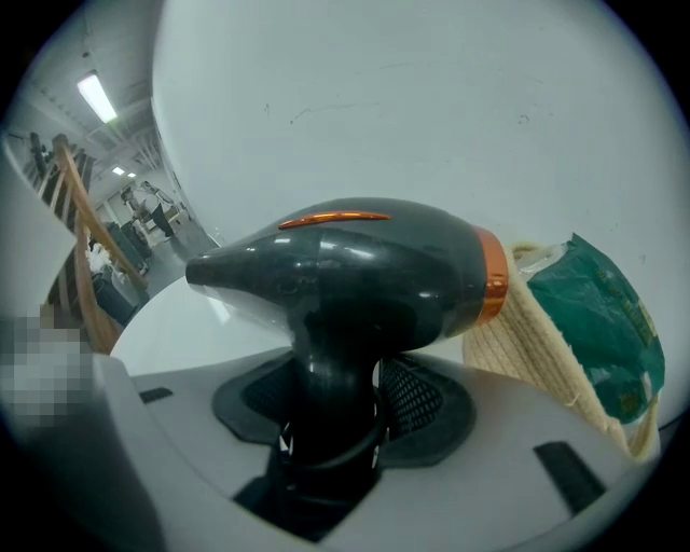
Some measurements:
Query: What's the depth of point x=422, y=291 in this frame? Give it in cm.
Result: 6.4 centimetres
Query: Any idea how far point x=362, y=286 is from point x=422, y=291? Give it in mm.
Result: 25 millimetres
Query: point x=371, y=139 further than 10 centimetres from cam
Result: Yep
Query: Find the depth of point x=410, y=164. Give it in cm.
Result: 13.5 centimetres
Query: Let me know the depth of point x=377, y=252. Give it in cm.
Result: 6.4 centimetres
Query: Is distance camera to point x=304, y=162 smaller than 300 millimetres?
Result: Yep
